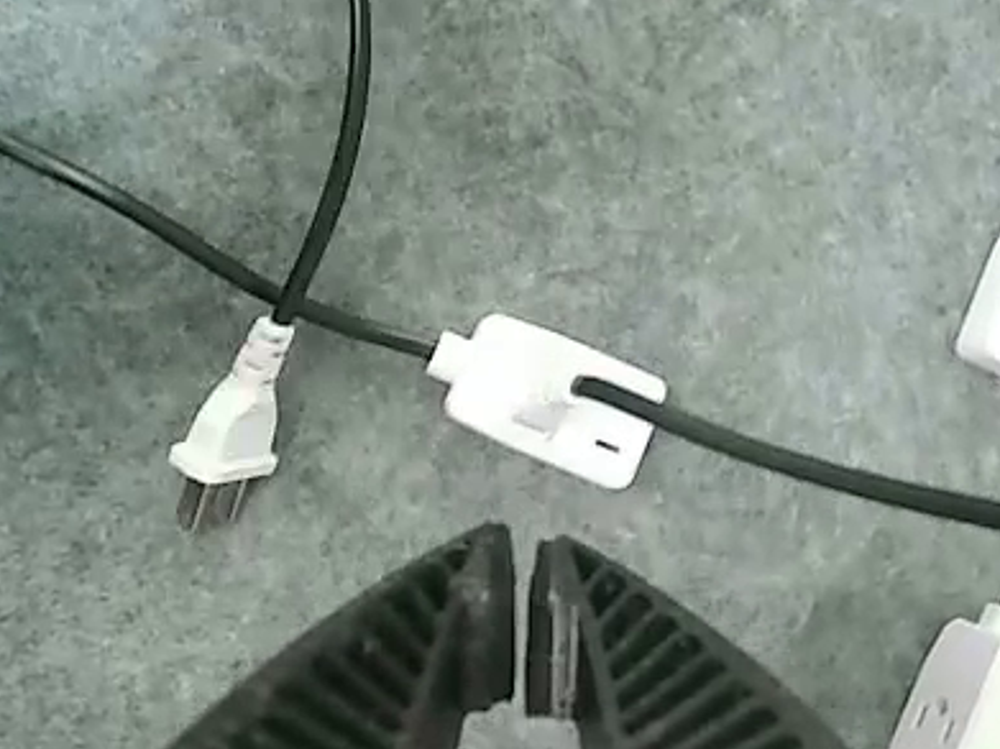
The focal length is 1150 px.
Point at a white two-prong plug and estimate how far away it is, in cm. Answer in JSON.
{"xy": [223, 451], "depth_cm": 26.5}
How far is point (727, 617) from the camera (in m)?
0.31
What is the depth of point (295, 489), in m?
0.28
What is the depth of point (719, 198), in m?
0.31
